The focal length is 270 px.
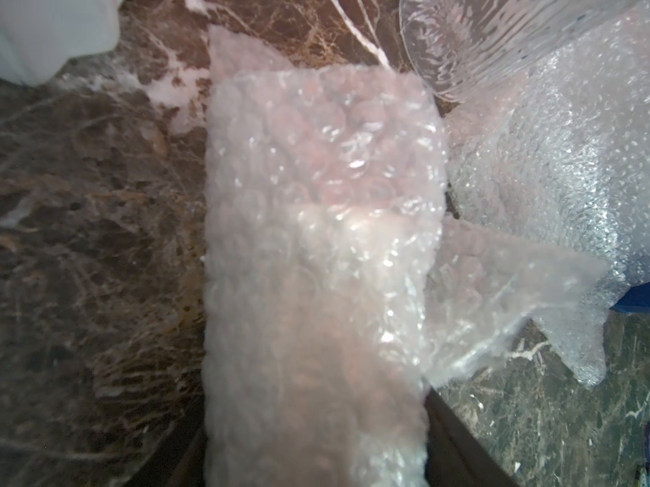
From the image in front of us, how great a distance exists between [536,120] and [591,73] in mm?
44

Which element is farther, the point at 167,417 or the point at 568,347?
the point at 568,347

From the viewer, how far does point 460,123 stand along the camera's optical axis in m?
0.179

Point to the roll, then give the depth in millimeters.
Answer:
(314, 253), 66 millimeters

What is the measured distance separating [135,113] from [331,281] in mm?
90

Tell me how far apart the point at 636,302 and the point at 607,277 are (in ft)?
0.153

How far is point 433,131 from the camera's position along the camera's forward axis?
0.081 metres

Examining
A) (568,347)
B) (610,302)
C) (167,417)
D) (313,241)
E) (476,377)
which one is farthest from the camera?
(610,302)

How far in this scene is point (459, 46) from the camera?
164mm

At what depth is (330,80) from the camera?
7.3cm

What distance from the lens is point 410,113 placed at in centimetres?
7.7

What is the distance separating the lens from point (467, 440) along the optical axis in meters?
0.065

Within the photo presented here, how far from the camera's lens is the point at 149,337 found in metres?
0.094

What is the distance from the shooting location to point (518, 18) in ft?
0.437

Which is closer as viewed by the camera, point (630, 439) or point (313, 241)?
point (313, 241)

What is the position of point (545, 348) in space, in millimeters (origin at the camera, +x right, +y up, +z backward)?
(193, -86, -247)

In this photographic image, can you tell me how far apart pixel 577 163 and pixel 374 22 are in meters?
0.229

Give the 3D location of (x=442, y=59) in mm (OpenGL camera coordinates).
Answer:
(73, 108, -169)
